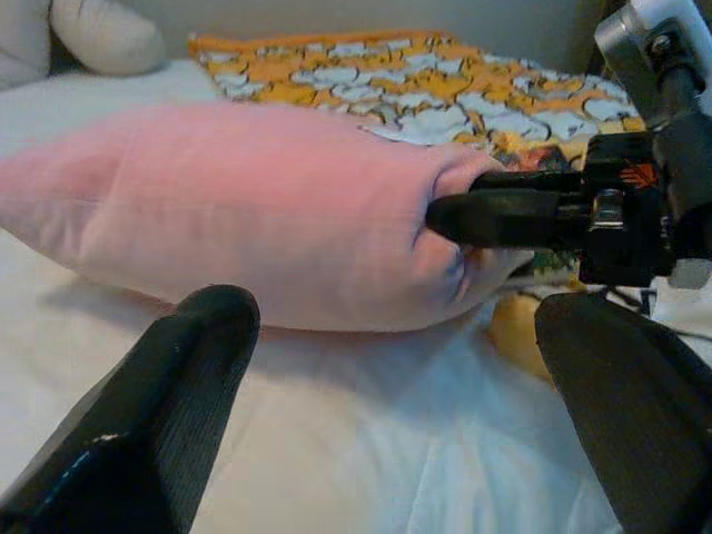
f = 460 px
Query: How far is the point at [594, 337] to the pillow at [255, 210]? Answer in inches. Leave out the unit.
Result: 8.0
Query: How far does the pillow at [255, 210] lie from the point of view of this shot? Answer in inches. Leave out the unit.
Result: 9.9
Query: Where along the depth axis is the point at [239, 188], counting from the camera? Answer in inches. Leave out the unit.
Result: 10.1
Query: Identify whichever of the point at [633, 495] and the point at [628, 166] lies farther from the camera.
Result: point at [628, 166]
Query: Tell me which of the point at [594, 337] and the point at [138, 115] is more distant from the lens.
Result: point at [138, 115]
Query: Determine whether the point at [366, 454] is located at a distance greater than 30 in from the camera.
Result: No.
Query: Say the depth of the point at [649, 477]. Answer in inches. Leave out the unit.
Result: 2.6
